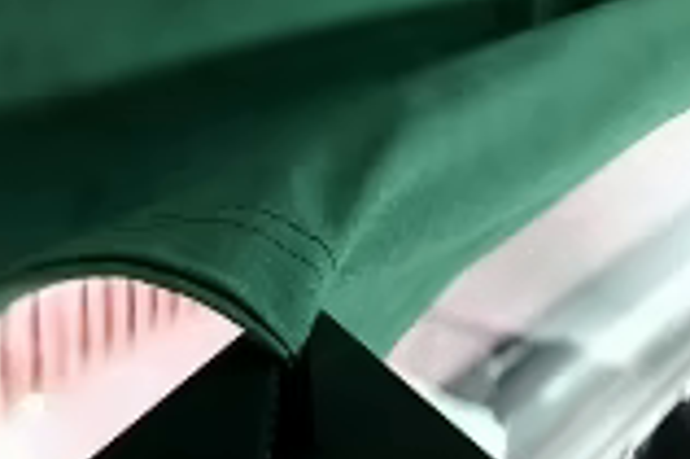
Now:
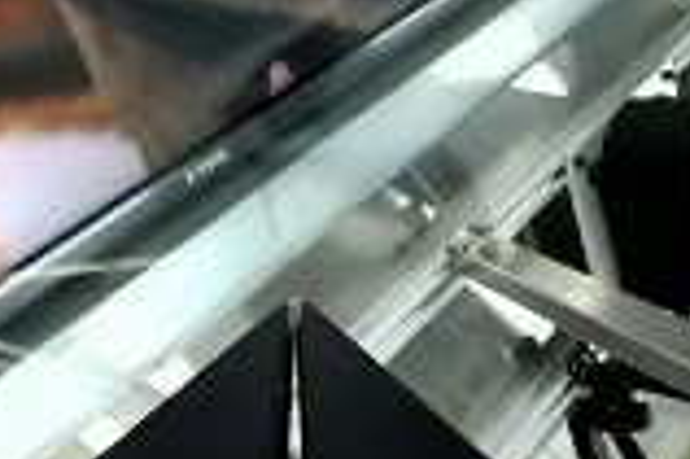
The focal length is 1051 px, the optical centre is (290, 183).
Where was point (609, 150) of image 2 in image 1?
[656, 439]
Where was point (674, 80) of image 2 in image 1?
out of view
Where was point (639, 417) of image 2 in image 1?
out of view
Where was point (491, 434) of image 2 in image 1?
out of view
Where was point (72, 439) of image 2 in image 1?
out of view
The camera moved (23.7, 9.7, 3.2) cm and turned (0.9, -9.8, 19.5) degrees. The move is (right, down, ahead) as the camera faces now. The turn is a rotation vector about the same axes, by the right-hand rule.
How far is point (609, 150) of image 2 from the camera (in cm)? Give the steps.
Same point in image 1: (656, 439)
Lens distortion: small
Corrected for the turn = (656, 439) rotated by (-0.9, 9.8, -19.5) degrees = (947, 298)
Shift in x = 947 - 609 = 338 px
Pixels from centre = 947 - 290 = 657 px
Depth = (focal length * move right - pixels from centre * move ahead) / shift = (1051 * 23.7 - 657 * 3.2) / 338 = (24908.7 - 2102.4) / 338 = 22806.3 / 338 = 67.5 cm
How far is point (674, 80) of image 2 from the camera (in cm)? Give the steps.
Same point in image 1: out of view, so can't triangulate
Depth: about 74.6 cm
